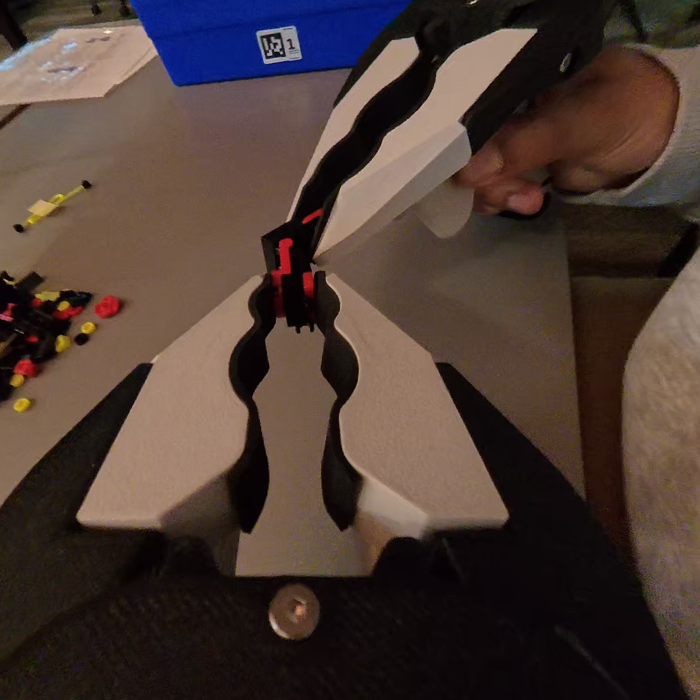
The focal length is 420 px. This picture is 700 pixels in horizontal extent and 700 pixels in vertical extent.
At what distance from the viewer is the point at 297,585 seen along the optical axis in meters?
0.055

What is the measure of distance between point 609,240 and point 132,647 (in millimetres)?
1361

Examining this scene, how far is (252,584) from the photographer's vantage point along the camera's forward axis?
0.176ft

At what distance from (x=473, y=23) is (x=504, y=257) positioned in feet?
0.405

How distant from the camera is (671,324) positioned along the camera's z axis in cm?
18.4

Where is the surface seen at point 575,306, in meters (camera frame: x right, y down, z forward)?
(0.115, -0.025, 0.237)

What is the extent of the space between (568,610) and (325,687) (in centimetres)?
3.3

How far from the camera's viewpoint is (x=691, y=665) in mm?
147

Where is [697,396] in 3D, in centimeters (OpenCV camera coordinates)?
(12.5, 1.5, 17.3)

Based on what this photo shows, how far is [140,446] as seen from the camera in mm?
72

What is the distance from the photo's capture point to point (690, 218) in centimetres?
25.6

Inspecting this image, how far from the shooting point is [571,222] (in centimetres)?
122.0

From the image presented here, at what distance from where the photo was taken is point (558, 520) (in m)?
0.070

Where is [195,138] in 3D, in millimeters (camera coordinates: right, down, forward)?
(-148, -200, 366)

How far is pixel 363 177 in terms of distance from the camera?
0.468 feet
